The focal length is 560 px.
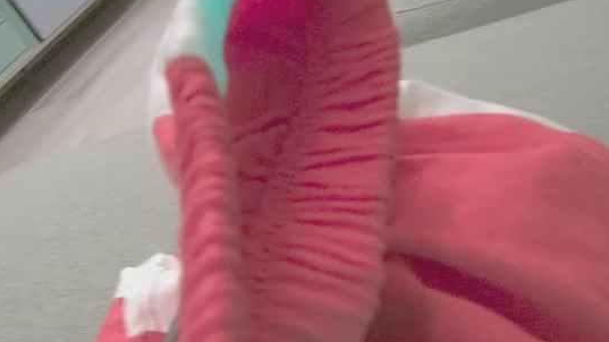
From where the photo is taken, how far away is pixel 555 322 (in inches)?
4.27

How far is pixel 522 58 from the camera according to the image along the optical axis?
0.266m

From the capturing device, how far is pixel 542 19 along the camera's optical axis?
0.290m

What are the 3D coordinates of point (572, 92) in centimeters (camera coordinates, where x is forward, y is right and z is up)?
(22.8, 10.3, 3.0)

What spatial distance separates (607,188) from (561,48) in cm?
14.3

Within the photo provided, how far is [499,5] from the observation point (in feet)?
1.493

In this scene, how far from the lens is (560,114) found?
21.9cm

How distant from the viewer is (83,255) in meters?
0.303

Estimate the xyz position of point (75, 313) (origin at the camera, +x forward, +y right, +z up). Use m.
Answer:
(0.261, -0.112, -0.070)

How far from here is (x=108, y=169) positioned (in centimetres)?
38.9

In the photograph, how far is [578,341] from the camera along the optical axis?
4.27 inches
